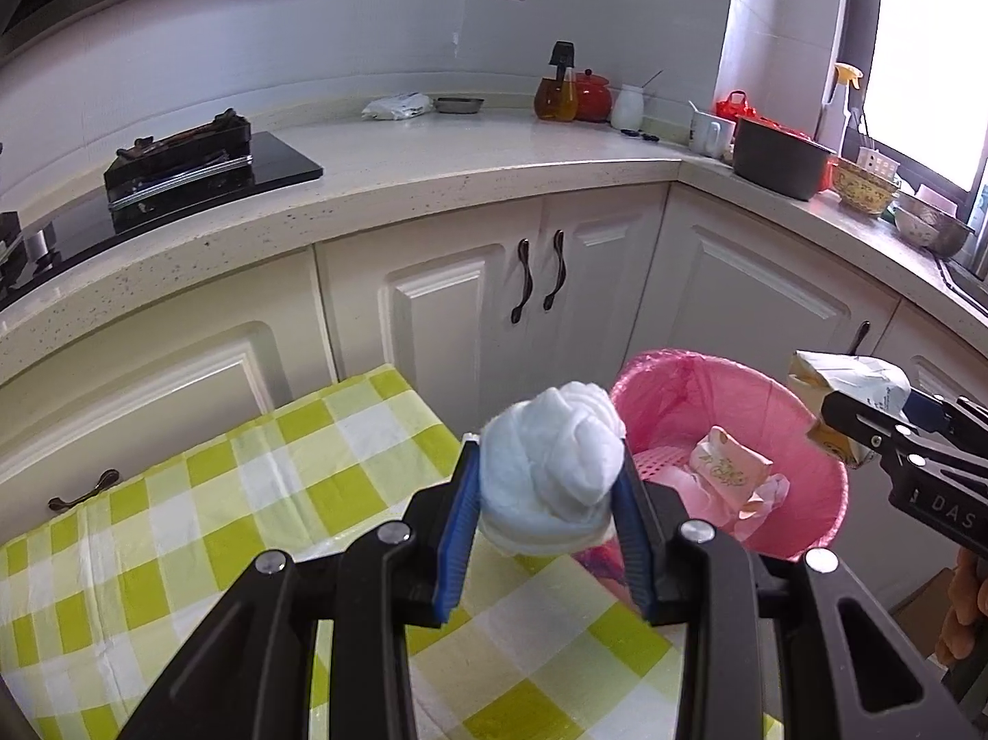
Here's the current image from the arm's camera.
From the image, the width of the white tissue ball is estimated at 3.7 cm.
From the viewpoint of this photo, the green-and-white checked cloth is 21.7 cm away.
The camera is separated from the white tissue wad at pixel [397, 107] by 67.2 cm.
